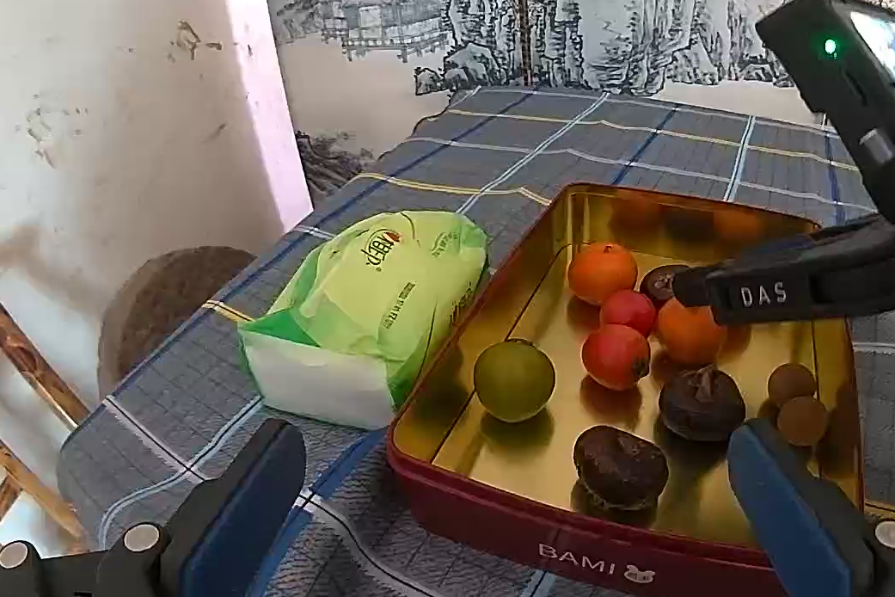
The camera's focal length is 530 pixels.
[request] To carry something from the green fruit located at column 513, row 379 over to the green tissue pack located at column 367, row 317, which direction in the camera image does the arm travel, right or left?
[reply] Left
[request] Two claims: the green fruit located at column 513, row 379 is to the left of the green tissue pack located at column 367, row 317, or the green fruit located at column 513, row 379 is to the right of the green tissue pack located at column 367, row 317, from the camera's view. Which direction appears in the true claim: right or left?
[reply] Right
